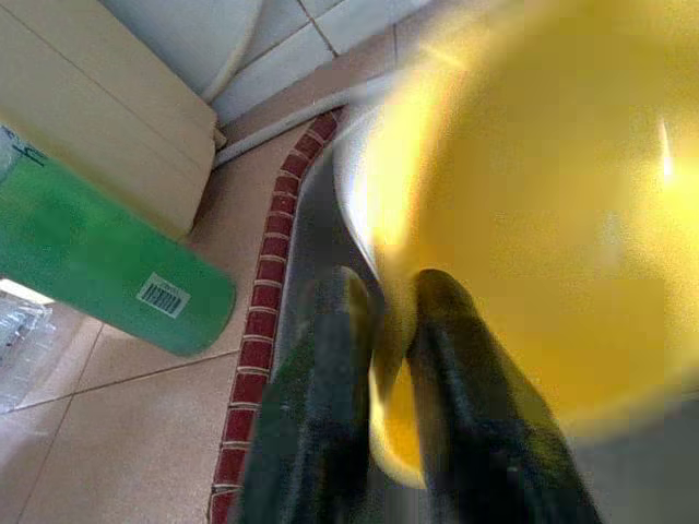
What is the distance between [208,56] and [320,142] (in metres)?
0.143

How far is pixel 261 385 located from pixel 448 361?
18.9cm

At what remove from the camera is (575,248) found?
135 millimetres

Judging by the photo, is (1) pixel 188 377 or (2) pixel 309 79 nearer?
(1) pixel 188 377

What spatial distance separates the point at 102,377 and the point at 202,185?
16.2 cm

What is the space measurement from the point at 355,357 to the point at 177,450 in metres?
0.211

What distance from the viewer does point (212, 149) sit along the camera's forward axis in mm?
365

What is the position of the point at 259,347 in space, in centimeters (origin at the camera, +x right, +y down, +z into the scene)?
(-5.3, 5.0, 25.0)

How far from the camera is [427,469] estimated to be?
0.068 m

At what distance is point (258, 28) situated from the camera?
359mm

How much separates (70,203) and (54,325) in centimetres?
25.4

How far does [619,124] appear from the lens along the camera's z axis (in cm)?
12.9

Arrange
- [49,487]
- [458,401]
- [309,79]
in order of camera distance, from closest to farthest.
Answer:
[458,401]
[49,487]
[309,79]

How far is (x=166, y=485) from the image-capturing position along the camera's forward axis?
0.228 m

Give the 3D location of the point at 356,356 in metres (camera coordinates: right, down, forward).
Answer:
(0.001, 0.015, 0.069)

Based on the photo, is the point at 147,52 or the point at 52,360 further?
the point at 52,360

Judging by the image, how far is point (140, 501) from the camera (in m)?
0.234

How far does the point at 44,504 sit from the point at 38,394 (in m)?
0.124

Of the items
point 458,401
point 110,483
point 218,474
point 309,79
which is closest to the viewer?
point 458,401

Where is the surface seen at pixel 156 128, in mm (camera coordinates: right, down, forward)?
(-143, -96, 321)

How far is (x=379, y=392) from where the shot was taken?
0.079 metres

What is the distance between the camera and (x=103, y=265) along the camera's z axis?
0.218 meters

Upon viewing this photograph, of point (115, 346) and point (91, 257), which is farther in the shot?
point (115, 346)
